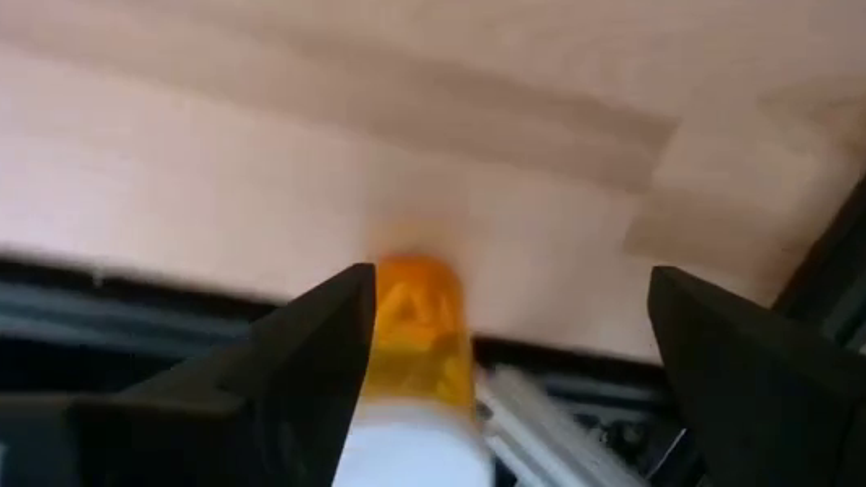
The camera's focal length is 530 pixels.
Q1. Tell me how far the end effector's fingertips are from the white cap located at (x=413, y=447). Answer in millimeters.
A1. 51 mm away.

